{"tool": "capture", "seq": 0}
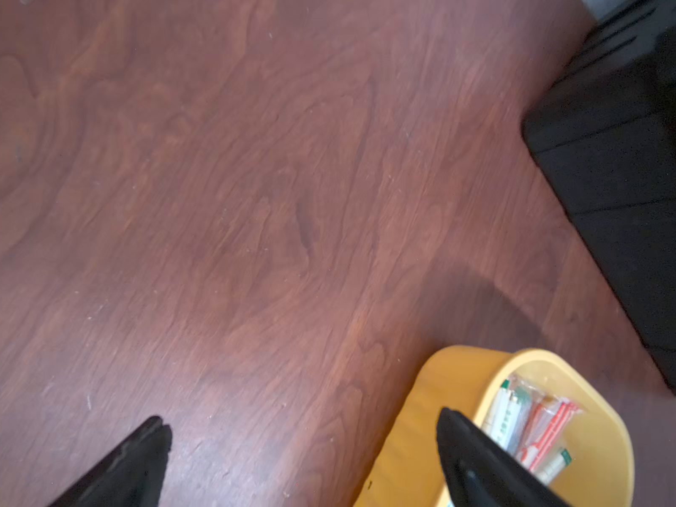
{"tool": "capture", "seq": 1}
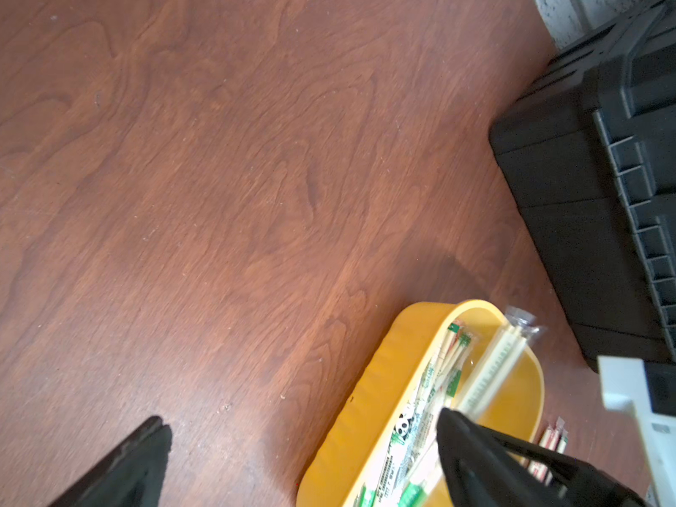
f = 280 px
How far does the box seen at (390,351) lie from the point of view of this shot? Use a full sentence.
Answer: The scene depth at the box seen at (390,351) is 9.8 inches.
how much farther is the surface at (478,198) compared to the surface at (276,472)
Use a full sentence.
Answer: The camera's distance to the surface at (478,198) is greater than its distance to the surface at (276,472) by 4.3 inches.
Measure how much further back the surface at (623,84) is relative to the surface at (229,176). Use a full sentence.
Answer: From the viewpoint, the surface at (623,84) is farther than the surface at (229,176) by approximately 1.3 inches.
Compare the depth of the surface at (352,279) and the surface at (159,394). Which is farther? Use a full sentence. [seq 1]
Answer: For the surface at (352,279) versus the surface at (159,394), the deeper object is the surface at (352,279).
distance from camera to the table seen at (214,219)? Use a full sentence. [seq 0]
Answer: The distance between the lens and the table seen at (214,219) is 6.4 inches.
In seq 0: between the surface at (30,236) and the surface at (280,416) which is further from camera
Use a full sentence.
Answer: Of the surface at (30,236) and the surface at (280,416), the one with the larger depth is the surface at (280,416).
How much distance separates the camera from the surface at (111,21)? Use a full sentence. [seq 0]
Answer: The surface at (111,21) lies at roughly 5.7 inches from the camera.
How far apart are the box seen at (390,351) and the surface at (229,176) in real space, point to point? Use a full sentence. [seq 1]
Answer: In the real scene, the box seen at (390,351) and the surface at (229,176) are separated by 7.3 inches, point to point.
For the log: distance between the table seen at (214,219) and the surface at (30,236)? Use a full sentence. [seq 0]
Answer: A string stretched from the table seen at (214,219) to the surface at (30,236) would measure 3.4 inches.
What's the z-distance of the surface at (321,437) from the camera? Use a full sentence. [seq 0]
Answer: From the lens, the surface at (321,437) is about 7.4 inches away.
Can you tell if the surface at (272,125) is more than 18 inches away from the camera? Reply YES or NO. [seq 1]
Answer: NO
